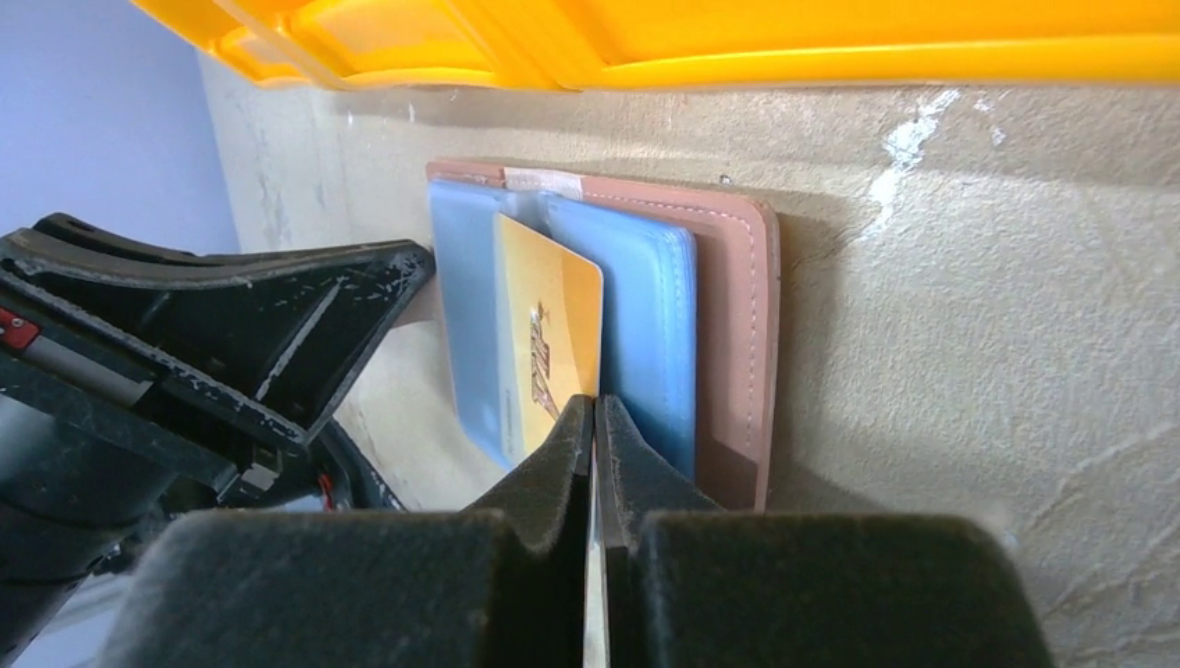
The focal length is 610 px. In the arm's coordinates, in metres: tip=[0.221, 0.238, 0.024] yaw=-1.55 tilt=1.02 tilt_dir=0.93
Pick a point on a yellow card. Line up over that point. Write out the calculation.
Yellow card: at (551, 281)
Going straight down, the gripper lands at: (643, 389)
Gap right in the image ≈ -0.018 m
Gap up in the image ≈ 0.027 m
Image right, in the arm's axes = (cos(yaw), sin(yaw)) = (cos(-1.55), sin(-1.55)) = (0.021, -1.000)
Image up, in the arm's axes = (-sin(yaw), cos(yaw)) = (1.000, 0.021)
Move = gap right × image right + gap up × image up = -0.018 × (0.021, -1.000) + 0.027 × (1.000, 0.021) = (0.027, 0.019) m
Target = tip + move = (0.221, 0.238) + (0.027, 0.019) = (0.248, 0.257) m
Distance to move = √(0.027² + 0.019²) = 0.033 m
Lined up before moving (within 0.02 m)? 0.033 ≥ 0.02, so no
